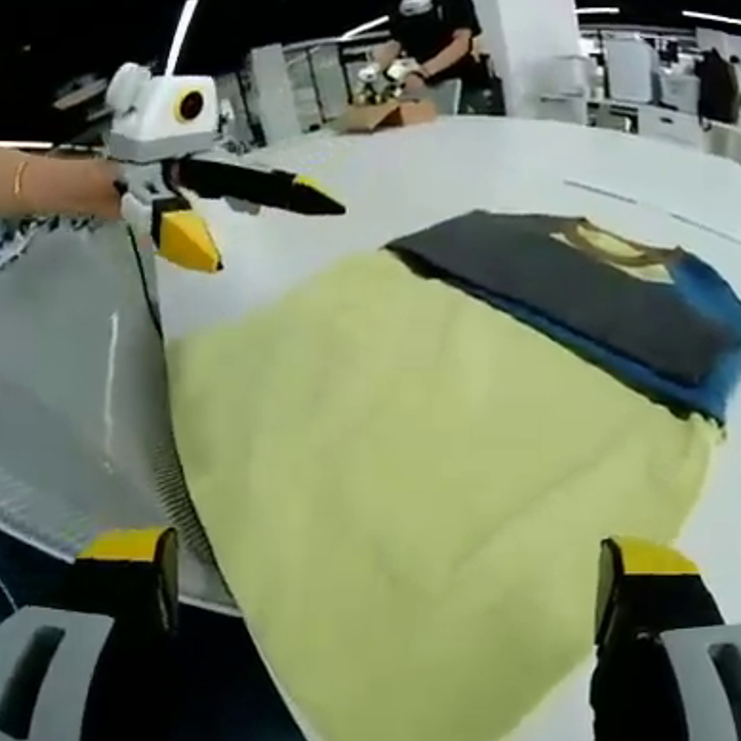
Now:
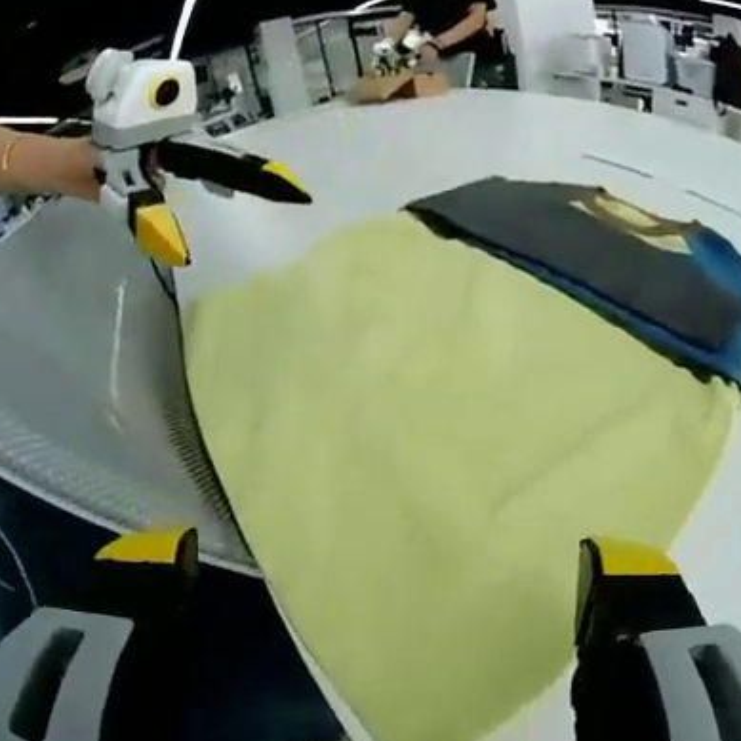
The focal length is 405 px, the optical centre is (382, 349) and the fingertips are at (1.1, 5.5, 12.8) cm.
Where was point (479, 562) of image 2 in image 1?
[454, 604]
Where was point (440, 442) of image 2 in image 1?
[416, 485]
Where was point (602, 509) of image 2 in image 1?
[578, 549]
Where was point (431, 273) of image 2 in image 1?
[410, 312]
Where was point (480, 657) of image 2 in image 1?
[454, 694]
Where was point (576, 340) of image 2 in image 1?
[552, 378]
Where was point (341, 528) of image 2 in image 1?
[318, 571]
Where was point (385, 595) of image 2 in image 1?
[360, 636]
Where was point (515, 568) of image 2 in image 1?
[490, 609]
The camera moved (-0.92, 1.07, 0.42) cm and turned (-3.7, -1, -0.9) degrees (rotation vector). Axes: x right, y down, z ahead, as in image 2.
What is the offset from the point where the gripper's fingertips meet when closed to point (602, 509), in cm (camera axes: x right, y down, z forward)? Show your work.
In image 1: (578, 549)
Lens distortion: too large to triangulate
Depth by eye ≈ 14.1 cm
Right of the camera ≈ 9.2 cm
Down from the camera ≈ 6.7 cm
Offset = (right, down, depth) − fingertips = (9.2, 6.7, 14.1) − (1.1, 5.5, 12.8) = (8.1, 1.2, 1.3) cm
Between the fingers? no
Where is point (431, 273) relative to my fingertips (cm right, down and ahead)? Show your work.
In image 1: (410, 312)
Lens distortion: too large to triangulate
Depth by eye ≈ 29.7 cm
Right of the camera = (x − centre x) × depth / focal length = (431 − 382) × 29.7 / 405 = 3.6 cm
Down from the camera = (y − centre y) × depth / focal length = (273 − 349) × 29.7 / 405 = -5.6 cm
Offset = (right, down, depth) − fingertips = (3.6, -5.6, 29.7) − (1.1, 5.5, 12.8) = (2.5, -11.1, 16.9) cm
Between the fingers? no
